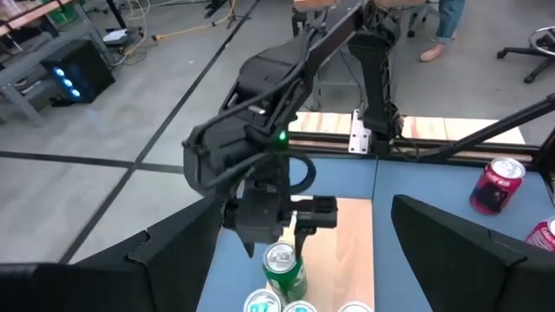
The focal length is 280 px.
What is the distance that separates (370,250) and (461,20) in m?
3.518

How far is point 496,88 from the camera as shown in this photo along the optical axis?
212.3 centimetres

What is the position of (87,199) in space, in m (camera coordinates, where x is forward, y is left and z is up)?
(1.994, 1.383, -0.294)

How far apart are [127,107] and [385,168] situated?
2.839 metres

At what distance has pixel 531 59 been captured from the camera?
2.315 meters

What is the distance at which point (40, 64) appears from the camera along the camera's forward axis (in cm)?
278.2

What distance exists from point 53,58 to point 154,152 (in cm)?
154.4

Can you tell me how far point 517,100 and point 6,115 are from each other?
492.3cm

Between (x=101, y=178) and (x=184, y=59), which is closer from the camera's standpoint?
(x=101, y=178)

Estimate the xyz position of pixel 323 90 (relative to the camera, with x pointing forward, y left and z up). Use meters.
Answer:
(2.485, -0.388, 0.604)

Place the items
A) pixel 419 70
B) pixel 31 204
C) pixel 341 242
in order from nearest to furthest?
pixel 341 242 < pixel 31 204 < pixel 419 70

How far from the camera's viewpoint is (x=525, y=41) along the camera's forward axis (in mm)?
2539

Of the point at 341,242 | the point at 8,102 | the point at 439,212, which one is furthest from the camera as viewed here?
the point at 8,102

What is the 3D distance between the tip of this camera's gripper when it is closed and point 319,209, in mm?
269

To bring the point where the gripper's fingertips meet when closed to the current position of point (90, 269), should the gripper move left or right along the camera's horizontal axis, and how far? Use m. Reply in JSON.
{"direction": "left", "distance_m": 0.040}

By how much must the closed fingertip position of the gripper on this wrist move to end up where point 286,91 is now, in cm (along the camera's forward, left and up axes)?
(19.3, 0.3, 9.2)

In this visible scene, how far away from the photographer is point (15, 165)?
242.0 centimetres

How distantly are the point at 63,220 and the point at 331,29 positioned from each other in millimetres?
2248

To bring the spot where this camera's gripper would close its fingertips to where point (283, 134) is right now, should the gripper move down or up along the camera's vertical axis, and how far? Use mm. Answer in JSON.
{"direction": "up", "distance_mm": 47}

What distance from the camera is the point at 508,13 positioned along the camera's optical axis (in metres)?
2.976

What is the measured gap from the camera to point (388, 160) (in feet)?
2.479

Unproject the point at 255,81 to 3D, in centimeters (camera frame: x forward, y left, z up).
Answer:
(31.4, 2.8, 8.6)

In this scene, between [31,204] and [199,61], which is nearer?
[31,204]

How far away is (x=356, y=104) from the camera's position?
228.3 centimetres

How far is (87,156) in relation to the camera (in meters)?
2.358

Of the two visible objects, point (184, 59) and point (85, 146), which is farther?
point (184, 59)

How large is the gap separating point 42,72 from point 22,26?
0.429 m
